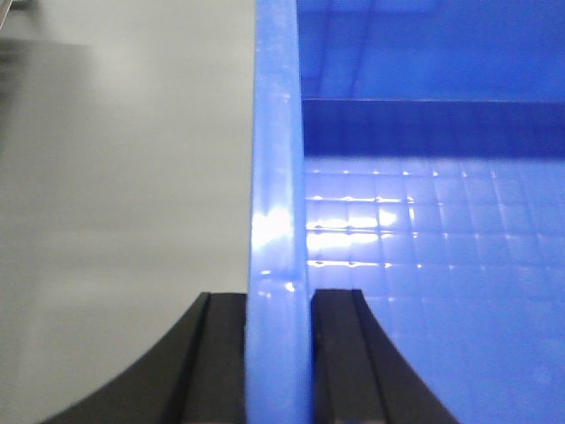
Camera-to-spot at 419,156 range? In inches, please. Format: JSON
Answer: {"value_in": 11.7}
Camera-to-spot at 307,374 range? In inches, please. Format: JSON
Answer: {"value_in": 3.8}
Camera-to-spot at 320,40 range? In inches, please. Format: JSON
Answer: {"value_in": 11.9}
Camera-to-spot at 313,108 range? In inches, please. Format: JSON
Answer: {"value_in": 13.4}
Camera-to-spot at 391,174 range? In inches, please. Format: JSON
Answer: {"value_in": 11.9}
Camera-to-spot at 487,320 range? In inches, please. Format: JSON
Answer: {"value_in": 10.6}
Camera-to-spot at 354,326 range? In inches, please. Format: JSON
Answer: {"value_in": 3.8}
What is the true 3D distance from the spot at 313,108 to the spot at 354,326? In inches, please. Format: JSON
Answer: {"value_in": 10.3}
